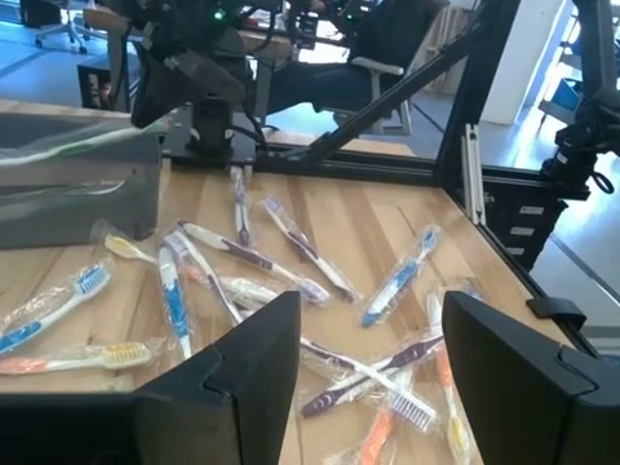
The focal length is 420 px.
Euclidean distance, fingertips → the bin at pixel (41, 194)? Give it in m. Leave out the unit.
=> 0.382
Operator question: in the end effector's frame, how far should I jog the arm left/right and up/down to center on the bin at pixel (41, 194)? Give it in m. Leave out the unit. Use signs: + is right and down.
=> [-0.277, 0.035]
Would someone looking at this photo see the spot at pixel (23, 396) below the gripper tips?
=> yes
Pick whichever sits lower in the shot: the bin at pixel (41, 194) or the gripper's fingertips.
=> the gripper's fingertips
